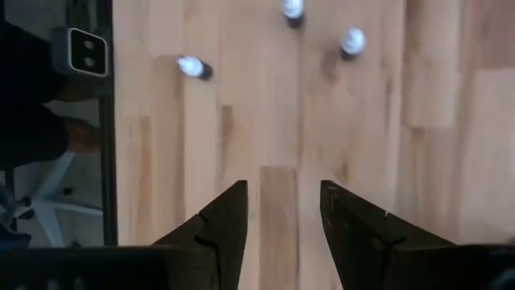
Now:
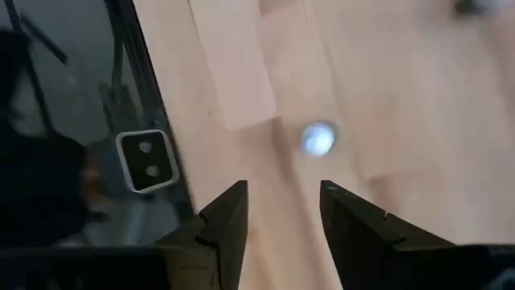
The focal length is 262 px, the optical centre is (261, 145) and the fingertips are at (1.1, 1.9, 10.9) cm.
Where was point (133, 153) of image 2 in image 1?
[78, 44]
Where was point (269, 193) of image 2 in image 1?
[165, 103]
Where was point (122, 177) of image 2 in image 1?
[66, 56]
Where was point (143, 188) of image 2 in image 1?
[80, 68]
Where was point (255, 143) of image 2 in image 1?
[164, 67]
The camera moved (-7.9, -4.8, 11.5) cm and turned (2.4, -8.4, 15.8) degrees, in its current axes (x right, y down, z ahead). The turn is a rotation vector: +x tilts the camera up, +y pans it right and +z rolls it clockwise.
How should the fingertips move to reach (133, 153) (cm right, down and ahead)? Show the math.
In image 1: (78, 44)
Lens distortion: small
With the camera's turn undone = (78, 44) rotated by (-2.4, 8.4, -15.8) degrees = (115, 108)
Parallax in y = 108 - 153 = -45 px
Pixels from centre = 108 - 145 = -37 px
Depth = (focal length · move down - pixels from centre · move ahead) / parallax = (262 · (-4.8) - (-37) · 11.5) / (-45) = (-1257.6 - (-425.5)) / (-45) = -832.1 / (-45) = 18.5 cm
Right of the camera ≈ -9.2 cm
Down from the camera ≈ 0.6 cm
Offset = (right, down, depth) - fingertips = (-9.2, 0.6, 18.5) - (1.1, 1.9, 10.9) = (-10.3, -1.3, 7.6) cm
Between the fingers? no
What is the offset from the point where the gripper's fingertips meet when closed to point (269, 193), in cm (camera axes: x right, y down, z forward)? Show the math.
In image 1: (165, 103)
Lens distortion: small
With the camera's turn undone = (165, 103) rotated by (-2.4, 8.4, -15.8) degrees = (201, 137)
Parallax in x = 201 - 269 = -68 px
Pixels from centre = 201 - 261 = -60 px
Depth = (focal length · move right - pixels from centre · move ahead) / parallax = (262 · (-7.9) - (-60) · 11.5) / (-68) = (-2069.8 - (-690)) / (-68) = -1379.8 / (-68) = 20.3 cm
Right of the camera = (x - centre x) · depth / focal length = (269 - 261) · 20.3 / 262 = 0.6 cm
Down from the camera = (y - centre y) · depth / focal length = (193 - 145) · 20.3 / 262 = 3.7 cm
Offset = (right, down, depth) - fingertips = (0.6, 3.7, 20.3) - (1.1, 1.9, 10.9) = (-0.5, 1.8, 9.4) cm
Between the fingers? no
